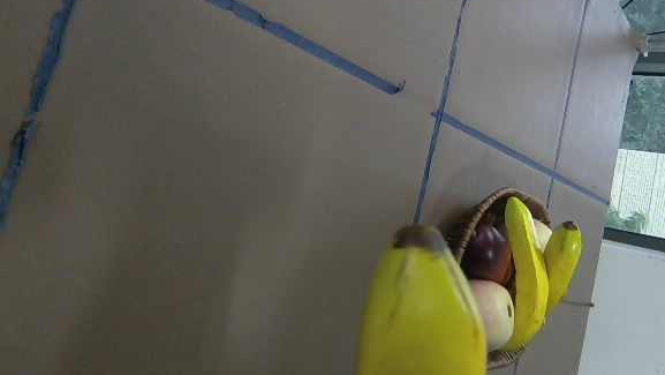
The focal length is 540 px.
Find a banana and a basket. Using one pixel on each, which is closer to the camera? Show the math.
Banana: at (421, 337), depth ≈ 21.9 cm
Basket: at (467, 222), depth ≈ 60.6 cm
Depths: 21.9 < 60.6
Closer: banana
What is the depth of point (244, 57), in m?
0.380
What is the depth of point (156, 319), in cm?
34.6
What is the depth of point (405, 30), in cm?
52.9
